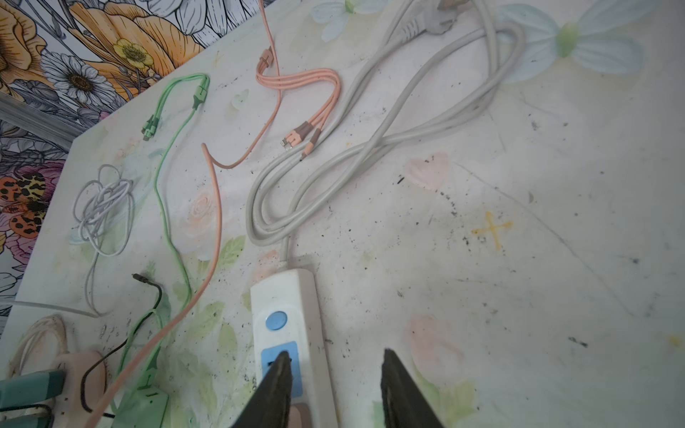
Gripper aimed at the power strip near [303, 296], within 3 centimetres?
Nope.

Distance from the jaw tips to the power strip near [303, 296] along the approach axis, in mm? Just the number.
86

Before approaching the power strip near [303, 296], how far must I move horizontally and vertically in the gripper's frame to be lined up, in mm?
23 to the left and 45 down

